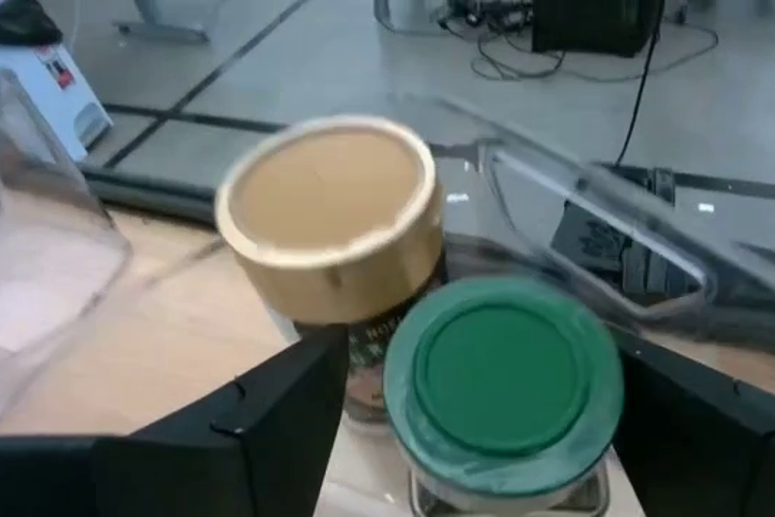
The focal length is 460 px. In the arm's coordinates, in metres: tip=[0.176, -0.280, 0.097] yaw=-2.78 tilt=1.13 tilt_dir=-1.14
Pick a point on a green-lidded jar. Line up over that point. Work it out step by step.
Green-lidded jar: at (501, 388)
Spot straight below the gripper: (464, 339)
Offset right in the picture: about 0.006 m
Offset up in the picture: about -0.023 m
Picture right, in the arm's axes = (cos(yaw), sin(yaw)) = (cos(-2.78), sin(-2.78)) = (-0.935, -0.354)
Picture up, in the arm's axes = (-sin(yaw), cos(yaw)) = (0.354, -0.935)
Move = offset right * picture right + offset up * picture up = 0.006 * (-0.935, -0.354) + (-0.023) * (0.354, -0.935) = (-0.014, 0.019) m
New position = tip + move = (0.176, -0.280) + (-0.014, 0.019) = (0.162, -0.261) m
Distance to move = sqrt((-0.014)^2 + 0.019^2) = 0.024 m
Lined up before moving (within 0.02 m)? 0.024 >= 0.02, so no
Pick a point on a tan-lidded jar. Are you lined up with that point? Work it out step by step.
Tan-lidded jar: at (335, 201)
Spot straight below the gripper: (464, 339)
Offset right in the picture: about -0.029 m
Offset up in the picture: about 0.028 m
Picture right, in the arm's axes = (cos(yaw), sin(yaw)) = (cos(-2.78), sin(-2.78)) = (-0.935, -0.354)
Picture up, in the arm's axes = (-sin(yaw), cos(yaw)) = (0.354, -0.935)
Move = offset right * picture right + offset up * picture up = -0.029 * (-0.935, -0.354) + 0.028 * (0.354, -0.935) = (0.037, -0.016) m
New position = tip + move = (0.176, -0.280) + (0.037, -0.016) = (0.213, -0.296) m
Distance to move = sqrt(0.037^2 + (-0.016)^2) = 0.040 m
Lined up (within 0.02 m)? 0.040 >= 0.02, so no
